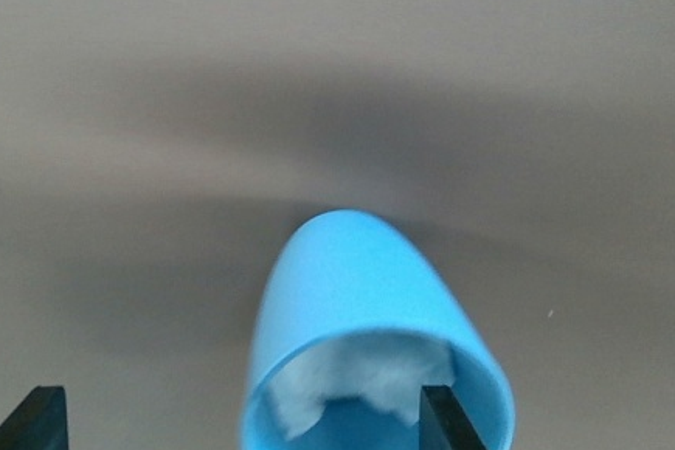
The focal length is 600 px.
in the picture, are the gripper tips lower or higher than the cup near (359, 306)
lower
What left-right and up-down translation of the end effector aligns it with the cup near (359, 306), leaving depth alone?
3.3 cm right, then 2.1 cm up
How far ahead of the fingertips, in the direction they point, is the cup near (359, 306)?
1.8 cm
